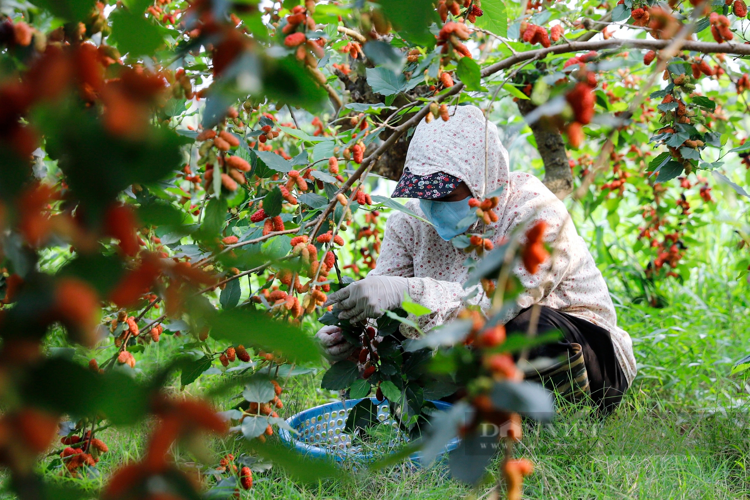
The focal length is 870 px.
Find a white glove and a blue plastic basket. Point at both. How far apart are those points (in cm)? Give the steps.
White glove: at (369, 297), depth ≈ 171.5 cm
Blue plastic basket: at (333, 435), depth ≈ 194.9 cm
Gap across the image ≈ 33.2 cm
Depth gap = 194.9 - 171.5 = 23.4 cm
Distance = √(gap across the image² + depth gap²) = √(33.2² + 23.4²) = 40.6 cm
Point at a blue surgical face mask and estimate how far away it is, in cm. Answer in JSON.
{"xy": [447, 216], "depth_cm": 193.3}
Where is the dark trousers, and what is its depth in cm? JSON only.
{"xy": [591, 346], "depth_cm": 201.0}
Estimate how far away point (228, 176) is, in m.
1.134
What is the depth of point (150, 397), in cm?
88.6
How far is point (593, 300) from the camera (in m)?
2.068
